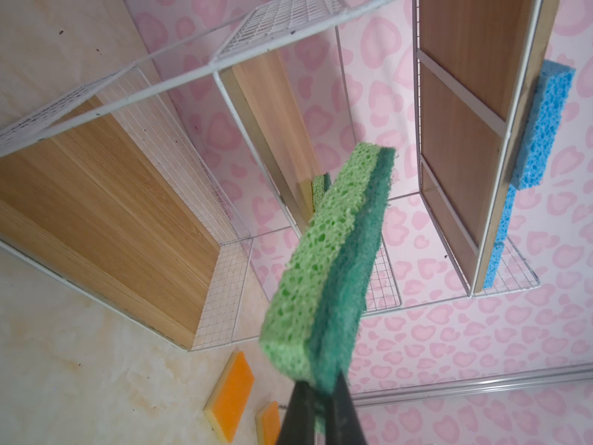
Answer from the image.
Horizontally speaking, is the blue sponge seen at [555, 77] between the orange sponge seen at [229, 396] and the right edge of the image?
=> yes
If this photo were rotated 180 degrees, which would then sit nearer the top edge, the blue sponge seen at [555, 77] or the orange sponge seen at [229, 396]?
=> the orange sponge
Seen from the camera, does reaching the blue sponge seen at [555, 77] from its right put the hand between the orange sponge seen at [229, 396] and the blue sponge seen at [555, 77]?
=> no
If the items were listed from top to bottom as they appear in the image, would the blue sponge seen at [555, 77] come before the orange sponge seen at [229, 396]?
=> yes
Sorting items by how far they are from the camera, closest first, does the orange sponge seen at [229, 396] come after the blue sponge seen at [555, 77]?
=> yes
